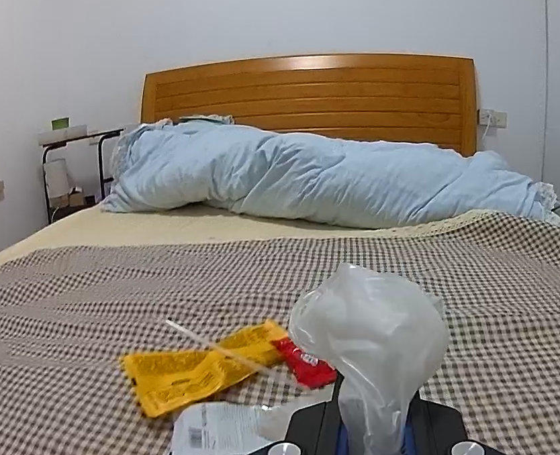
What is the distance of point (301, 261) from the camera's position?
2.609 feet

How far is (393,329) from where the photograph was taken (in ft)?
0.307

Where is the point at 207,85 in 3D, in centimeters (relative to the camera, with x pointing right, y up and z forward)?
(-40.6, 74.5, 209.0)

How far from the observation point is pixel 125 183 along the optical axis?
4.862 feet

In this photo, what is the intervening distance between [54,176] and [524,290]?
215.6 centimetres

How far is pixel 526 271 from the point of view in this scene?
653 mm

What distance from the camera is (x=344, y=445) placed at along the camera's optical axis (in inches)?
3.08

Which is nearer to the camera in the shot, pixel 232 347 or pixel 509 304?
pixel 232 347

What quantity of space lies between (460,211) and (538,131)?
148.8 cm

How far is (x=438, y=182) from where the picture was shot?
0.960 meters

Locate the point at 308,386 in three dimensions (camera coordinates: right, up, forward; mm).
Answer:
(26, -168, 417)

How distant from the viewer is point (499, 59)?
1.858m

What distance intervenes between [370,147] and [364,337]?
1.061m

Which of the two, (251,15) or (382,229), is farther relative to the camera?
(251,15)

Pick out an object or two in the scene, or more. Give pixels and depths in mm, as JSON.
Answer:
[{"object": "white bag", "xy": [372, 340], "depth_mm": 96}]

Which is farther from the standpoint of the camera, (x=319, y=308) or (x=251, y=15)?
(x=251, y=15)

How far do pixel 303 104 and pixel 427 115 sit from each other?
2.036ft

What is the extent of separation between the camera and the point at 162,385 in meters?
0.394
